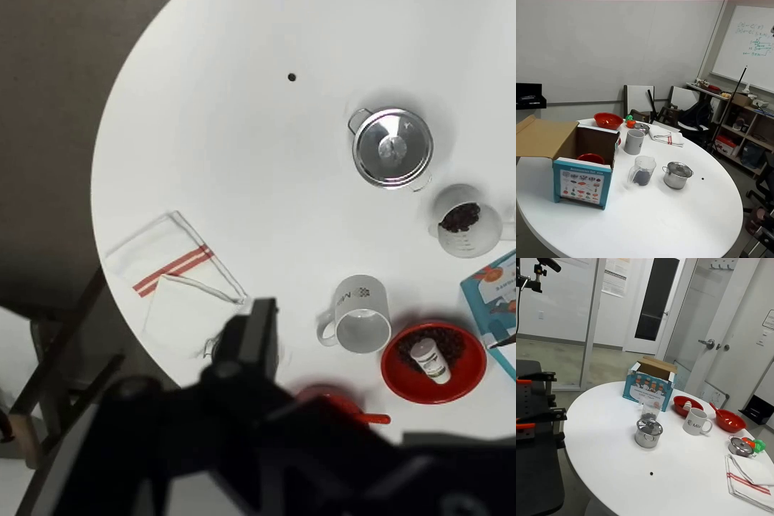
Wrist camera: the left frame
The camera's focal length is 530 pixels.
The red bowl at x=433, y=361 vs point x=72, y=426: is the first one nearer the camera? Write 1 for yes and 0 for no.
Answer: 1
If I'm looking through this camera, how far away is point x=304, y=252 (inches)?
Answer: Approximately 32.3 inches.
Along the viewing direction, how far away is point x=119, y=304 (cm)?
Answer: Roughly 92.3 centimeters from the viewpoint.
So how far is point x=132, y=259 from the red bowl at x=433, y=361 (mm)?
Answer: Estimated: 513 millimeters.
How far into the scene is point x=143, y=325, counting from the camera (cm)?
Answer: 93.4 centimeters, roughly.
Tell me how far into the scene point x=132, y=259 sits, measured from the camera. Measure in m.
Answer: I'd say 0.875 meters.
